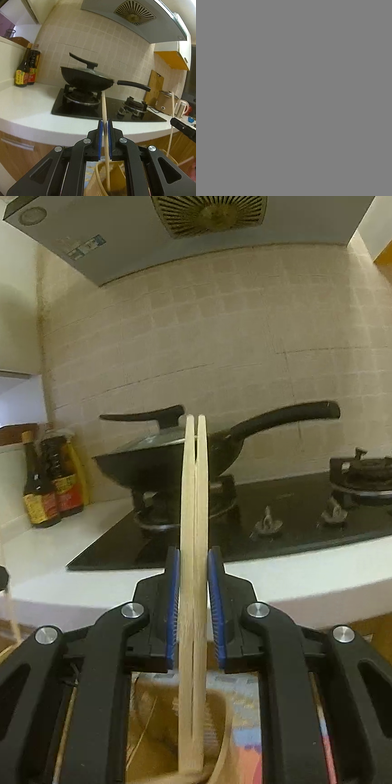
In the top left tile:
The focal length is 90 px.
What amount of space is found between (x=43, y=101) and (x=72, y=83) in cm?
16.7

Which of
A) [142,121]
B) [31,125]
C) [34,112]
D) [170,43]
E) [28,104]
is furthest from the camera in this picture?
[170,43]

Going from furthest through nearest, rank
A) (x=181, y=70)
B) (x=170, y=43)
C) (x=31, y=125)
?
(x=181, y=70), (x=170, y=43), (x=31, y=125)

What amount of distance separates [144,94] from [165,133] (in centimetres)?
71.0

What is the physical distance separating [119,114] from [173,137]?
0.613 m

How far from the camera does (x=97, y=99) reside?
1.887 ft

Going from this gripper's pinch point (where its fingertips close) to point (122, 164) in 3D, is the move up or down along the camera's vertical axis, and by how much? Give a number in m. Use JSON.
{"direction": "down", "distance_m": 0.087}

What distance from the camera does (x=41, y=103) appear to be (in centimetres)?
33.0

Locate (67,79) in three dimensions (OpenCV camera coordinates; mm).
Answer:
(-150, -90, 438)

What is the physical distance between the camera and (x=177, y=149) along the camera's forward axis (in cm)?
59.9

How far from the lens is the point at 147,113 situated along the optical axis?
2.058ft

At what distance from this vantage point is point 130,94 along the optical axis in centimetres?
98.9

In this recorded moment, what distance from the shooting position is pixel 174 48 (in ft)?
2.080

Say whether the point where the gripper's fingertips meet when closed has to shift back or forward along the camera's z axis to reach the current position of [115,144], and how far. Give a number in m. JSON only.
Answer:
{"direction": "back", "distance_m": 0.054}

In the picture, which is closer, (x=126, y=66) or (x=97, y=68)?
(x=97, y=68)

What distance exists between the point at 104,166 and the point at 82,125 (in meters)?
0.176

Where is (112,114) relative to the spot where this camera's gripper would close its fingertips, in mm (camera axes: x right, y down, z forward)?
(57, 40, 300)

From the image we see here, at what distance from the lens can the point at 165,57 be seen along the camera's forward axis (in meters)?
0.904

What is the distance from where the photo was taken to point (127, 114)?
47.9 centimetres

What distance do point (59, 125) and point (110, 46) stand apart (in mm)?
798

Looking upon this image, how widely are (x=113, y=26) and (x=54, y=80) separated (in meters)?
0.757

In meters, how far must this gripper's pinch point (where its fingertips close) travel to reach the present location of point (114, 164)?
0.081

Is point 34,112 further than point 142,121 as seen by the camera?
No

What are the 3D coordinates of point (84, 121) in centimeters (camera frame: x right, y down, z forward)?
(-4.6, 7.9, 31.0)

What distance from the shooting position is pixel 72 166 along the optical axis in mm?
47

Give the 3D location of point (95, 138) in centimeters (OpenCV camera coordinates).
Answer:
(-0.3, 3.9, 8.5)

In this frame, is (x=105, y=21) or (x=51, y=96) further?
(x=105, y=21)
